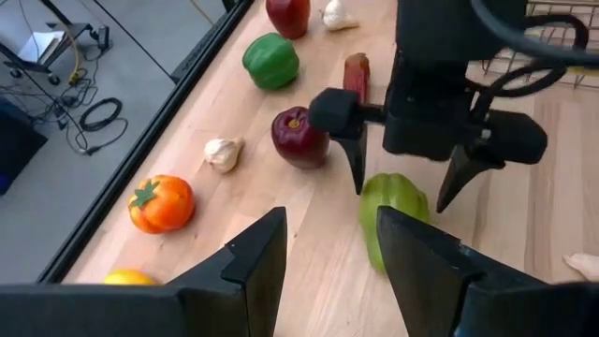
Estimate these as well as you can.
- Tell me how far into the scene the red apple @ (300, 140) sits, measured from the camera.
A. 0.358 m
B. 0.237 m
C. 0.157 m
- A.
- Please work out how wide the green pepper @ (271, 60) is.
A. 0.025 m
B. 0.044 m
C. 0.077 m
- C.
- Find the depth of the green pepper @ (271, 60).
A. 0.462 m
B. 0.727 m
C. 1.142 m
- A.
